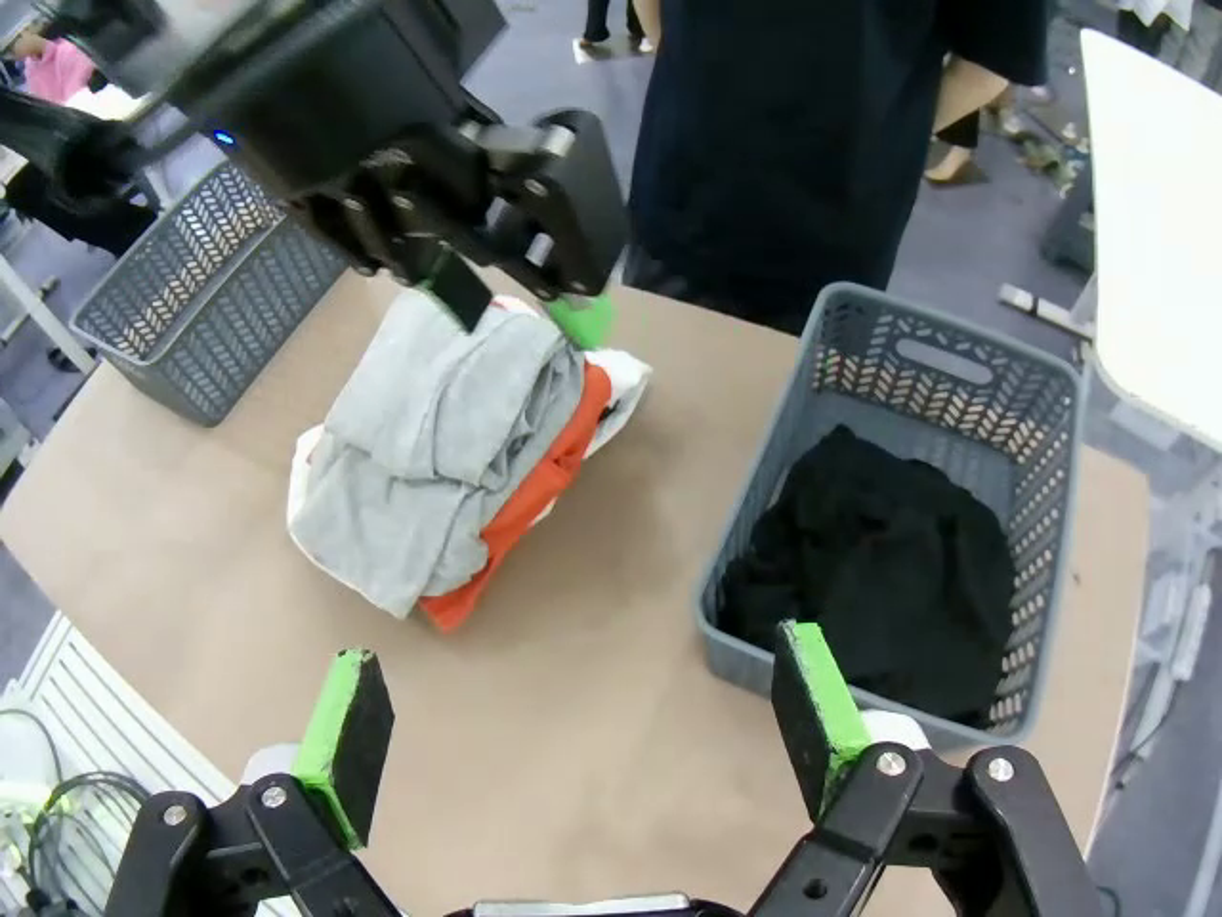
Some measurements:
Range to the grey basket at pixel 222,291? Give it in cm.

It's roughly 60.1 centimeters from the lens.

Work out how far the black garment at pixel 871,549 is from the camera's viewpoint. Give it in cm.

Around 46.4 centimeters.

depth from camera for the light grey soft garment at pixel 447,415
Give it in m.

The light grey soft garment at pixel 447,415 sits about 0.490 meters away.

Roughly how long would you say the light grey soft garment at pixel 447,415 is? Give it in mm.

I'd guess 242 millimeters.

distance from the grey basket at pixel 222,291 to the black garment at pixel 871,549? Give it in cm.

Straight line: 63.0 centimeters.

